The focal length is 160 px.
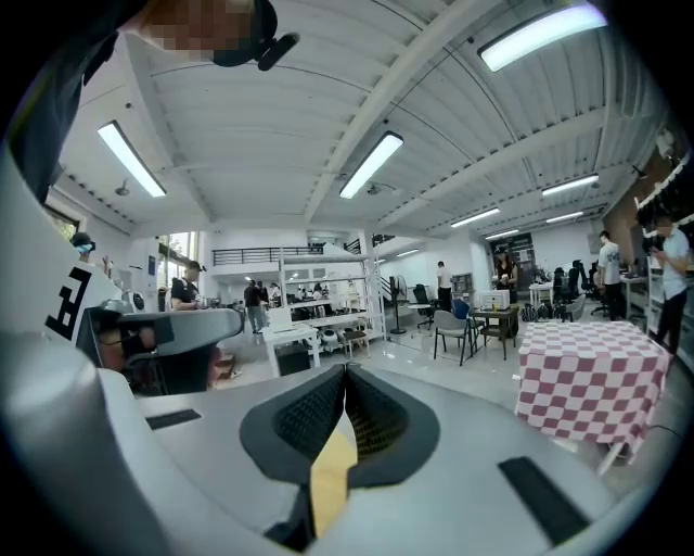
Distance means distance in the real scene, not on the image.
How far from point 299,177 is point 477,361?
12.265 ft

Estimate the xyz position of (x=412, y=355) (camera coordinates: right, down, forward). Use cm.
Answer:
(109.4, 126.0, 247.0)

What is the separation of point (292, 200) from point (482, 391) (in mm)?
3908

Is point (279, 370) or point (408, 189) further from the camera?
point (408, 189)

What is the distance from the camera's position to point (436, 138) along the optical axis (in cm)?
150.1

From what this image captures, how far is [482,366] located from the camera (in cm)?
163.8

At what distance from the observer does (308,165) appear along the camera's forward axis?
6.372 feet

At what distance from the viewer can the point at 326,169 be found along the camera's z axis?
77.14 inches

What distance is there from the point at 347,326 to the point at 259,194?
9.876 feet

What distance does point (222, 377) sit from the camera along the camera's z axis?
189.7 centimetres

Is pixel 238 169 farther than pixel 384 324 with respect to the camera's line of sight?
No

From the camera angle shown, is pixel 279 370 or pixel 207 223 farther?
pixel 207 223

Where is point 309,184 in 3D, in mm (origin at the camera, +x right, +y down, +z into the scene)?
(-602, -1544, 2362)

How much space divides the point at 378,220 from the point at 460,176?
2.26 meters

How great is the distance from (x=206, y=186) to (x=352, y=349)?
378.1 centimetres

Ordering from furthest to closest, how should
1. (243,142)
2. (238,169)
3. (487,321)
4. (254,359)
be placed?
(254,359)
(487,321)
(238,169)
(243,142)

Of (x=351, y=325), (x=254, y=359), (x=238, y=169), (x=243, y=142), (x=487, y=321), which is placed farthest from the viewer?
(x=351, y=325)

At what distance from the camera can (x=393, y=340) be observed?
3365 mm

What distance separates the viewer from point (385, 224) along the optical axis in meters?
3.98

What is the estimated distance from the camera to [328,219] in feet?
11.73

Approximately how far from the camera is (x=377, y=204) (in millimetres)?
3240

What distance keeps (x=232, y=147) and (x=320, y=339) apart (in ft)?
10.45

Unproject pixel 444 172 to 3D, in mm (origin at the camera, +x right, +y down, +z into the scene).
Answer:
(1599, -1781, 2162)
